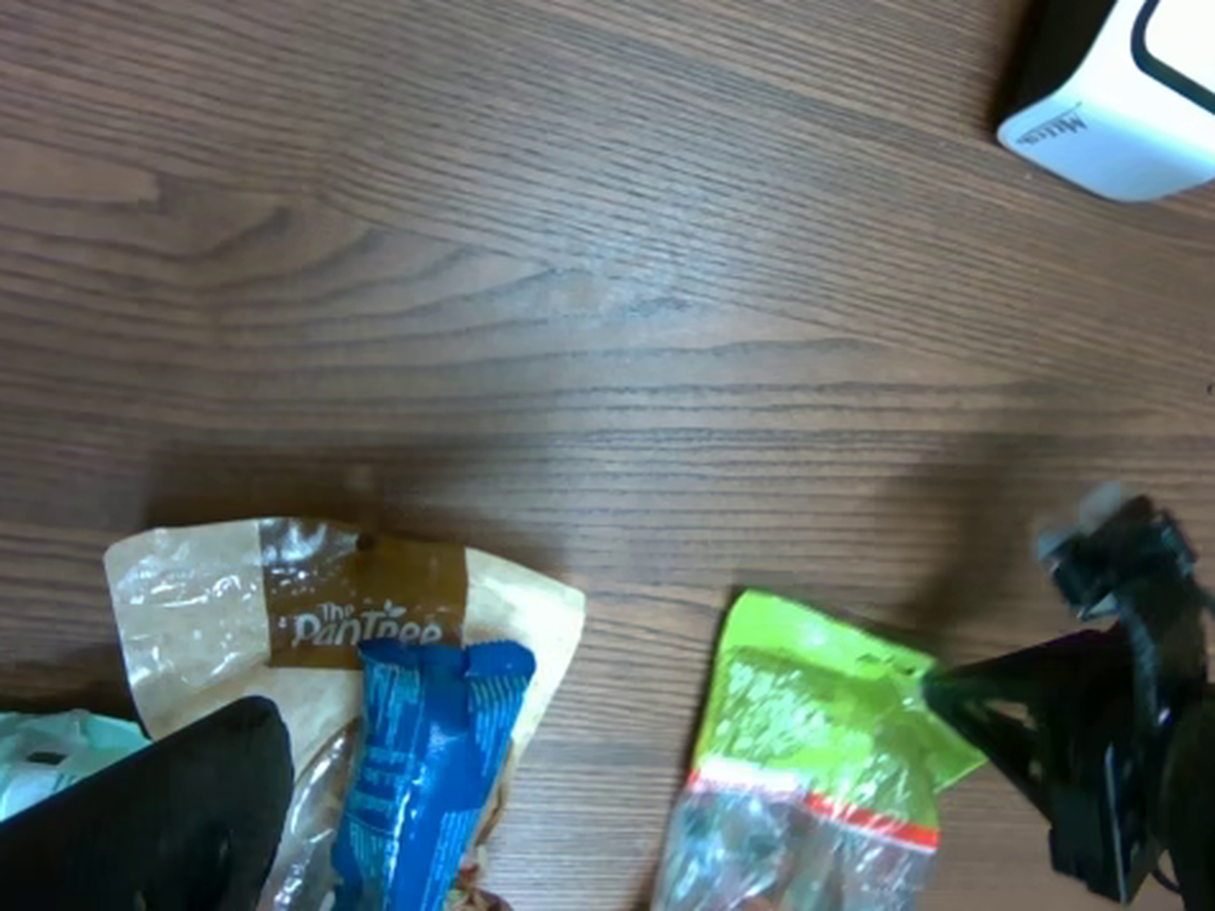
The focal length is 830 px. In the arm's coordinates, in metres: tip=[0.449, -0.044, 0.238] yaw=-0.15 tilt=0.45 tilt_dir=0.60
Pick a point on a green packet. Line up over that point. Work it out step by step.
Green packet: pixel (822, 730)
Going straight down, the gripper lands at: (504, 445)
Offset right in the picture: about 0.138 m
Offset up in the picture: about -0.137 m
Picture right, in the arm's axes = (cos(yaw), sin(yaw)) = (cos(-0.15), sin(-0.15)) = (0.989, -0.149)
Picture up, in the arm's axes = (-sin(yaw), cos(yaw)) = (0.149, 0.989)
Move = offset right * picture right + offset up * picture up = 0.138 * (0.989, -0.149) + (-0.137) * (0.149, 0.989) = (0.116, -0.156) m
Target = tip + move = (0.449, -0.044) + (0.116, -0.156) = (0.565, -0.200) m
Distance to move = sqrt(0.116^2 + (-0.156)^2) = 0.194 m
Lined up already (within 0.02 m)? 0.194 >= 0.02, so no
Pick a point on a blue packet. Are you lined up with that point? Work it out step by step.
Blue packet: pixel (441, 692)
Going straight down, the gripper lands at: (504, 445)
Offset right in the picture: about -0.029 m
Offset up in the picture: about -0.071 m
Picture right, in the arm's axes = (cos(yaw), sin(yaw)) = (cos(-0.15), sin(-0.15)) = (0.989, -0.149)
Picture up, in the arm's axes = (-sin(yaw), cos(yaw)) = (0.149, 0.989)
Move = offset right * picture right + offset up * picture up = -0.029 * (0.989, -0.149) + (-0.071) * (0.149, 0.989) = (-0.039, -0.066) m
Target = tip + move = (0.449, -0.044) + (-0.039, -0.066) = (0.410, -0.110) m
Distance to move = sqrt((-0.039)^2 + (-0.066)^2) = 0.077 m
Lined up (within 0.02 m)? 0.077 >= 0.02, so no
